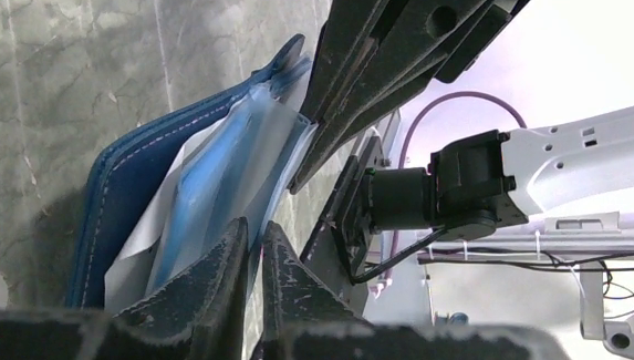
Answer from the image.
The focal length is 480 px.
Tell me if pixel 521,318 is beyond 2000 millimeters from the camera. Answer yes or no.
No
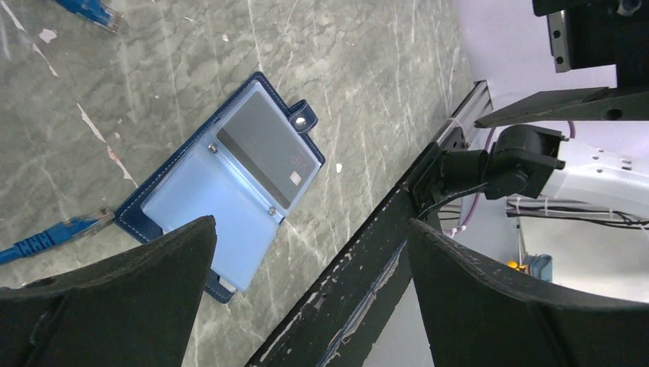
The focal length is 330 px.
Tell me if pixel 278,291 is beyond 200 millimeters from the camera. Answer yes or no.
Yes
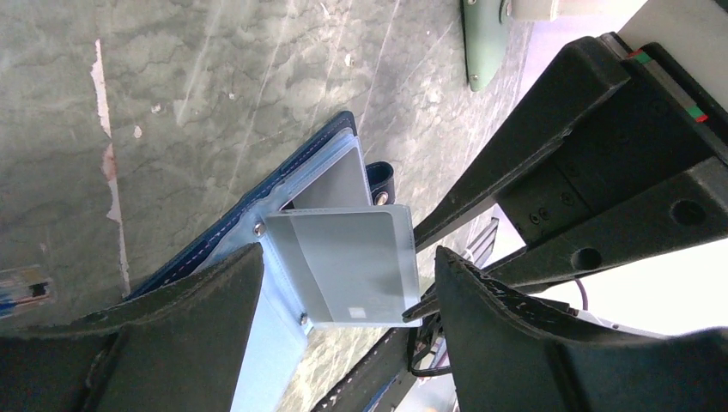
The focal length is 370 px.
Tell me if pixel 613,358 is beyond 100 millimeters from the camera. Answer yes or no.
No
